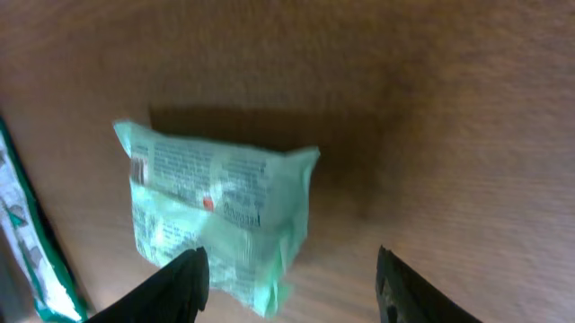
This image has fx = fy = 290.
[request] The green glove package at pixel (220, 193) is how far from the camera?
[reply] 11 cm
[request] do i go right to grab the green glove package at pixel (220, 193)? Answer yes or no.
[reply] no
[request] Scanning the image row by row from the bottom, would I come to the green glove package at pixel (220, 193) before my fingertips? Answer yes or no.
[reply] no
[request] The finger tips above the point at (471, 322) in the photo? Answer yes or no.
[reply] yes
